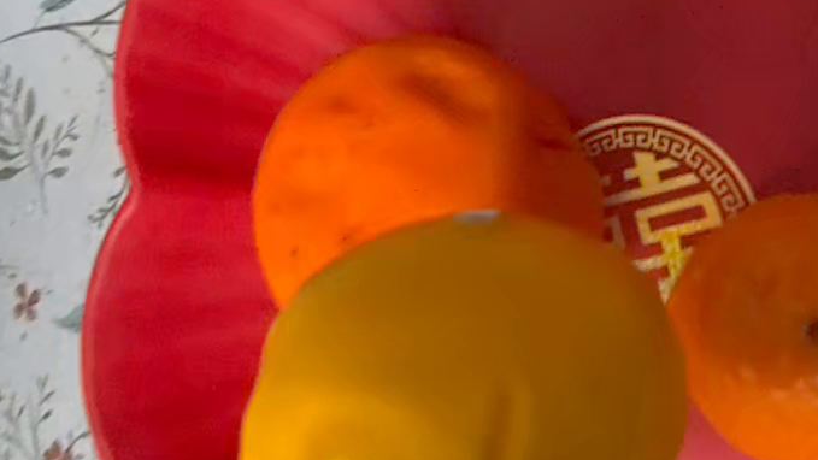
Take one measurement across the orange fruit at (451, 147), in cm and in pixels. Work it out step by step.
Physical span ≈ 6.5 cm
Edges: (253, 190), (569, 123)
Span in pixels = √((569 - 253)² + (190 - 123)²) = 323 px
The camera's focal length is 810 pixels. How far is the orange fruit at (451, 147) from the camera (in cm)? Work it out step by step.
Distance from the camera = focal length × physical span / span in pixels = 810 × 6.5 / 323 = 16.3 cm
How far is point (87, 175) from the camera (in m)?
0.266
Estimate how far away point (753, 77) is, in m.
0.192
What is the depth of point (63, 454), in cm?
26.1
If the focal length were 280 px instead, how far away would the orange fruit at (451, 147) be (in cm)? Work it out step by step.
Distance from the camera = focal length × physical span / span in pixels = 280 × 6.5 / 323 = 5.6 cm
